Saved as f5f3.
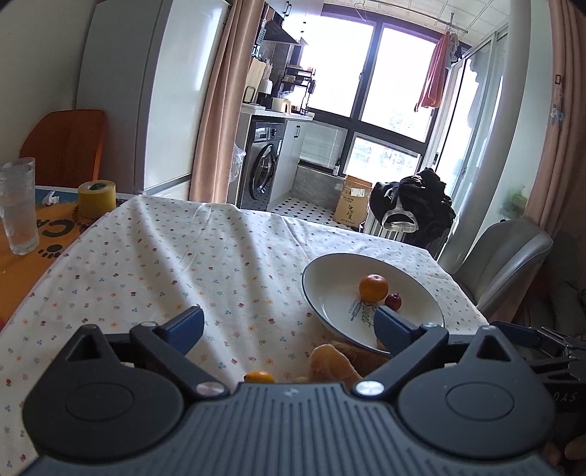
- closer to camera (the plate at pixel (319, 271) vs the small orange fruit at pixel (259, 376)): small orange fruit
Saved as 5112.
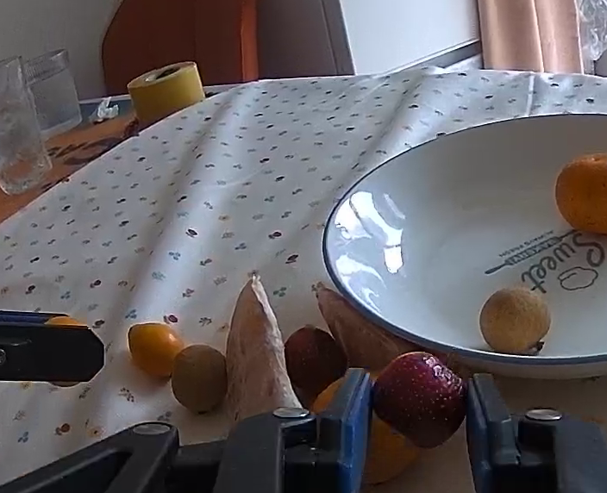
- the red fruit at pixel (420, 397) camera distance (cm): 12
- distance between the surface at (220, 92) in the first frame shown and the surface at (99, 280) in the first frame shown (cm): 109
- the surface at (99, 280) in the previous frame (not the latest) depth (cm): 29
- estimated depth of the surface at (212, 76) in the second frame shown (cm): 125
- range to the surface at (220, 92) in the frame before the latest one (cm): 108
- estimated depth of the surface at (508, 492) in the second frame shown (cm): 9
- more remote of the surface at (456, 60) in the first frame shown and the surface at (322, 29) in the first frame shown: surface at (322, 29) in the first frame shown
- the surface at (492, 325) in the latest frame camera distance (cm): 23
